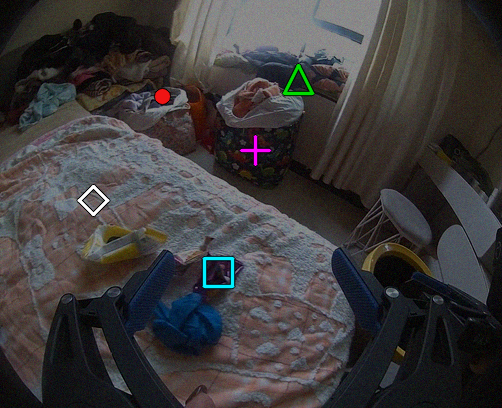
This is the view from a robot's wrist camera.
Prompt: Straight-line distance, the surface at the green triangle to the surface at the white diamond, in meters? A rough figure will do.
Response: about 1.33 m

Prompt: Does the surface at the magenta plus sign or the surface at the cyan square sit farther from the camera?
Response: the surface at the magenta plus sign

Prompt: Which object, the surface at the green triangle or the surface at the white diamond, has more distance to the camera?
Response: the surface at the green triangle

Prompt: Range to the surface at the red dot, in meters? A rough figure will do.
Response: about 1.09 m

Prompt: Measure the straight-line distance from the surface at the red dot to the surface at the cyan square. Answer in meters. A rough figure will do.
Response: about 1.32 m

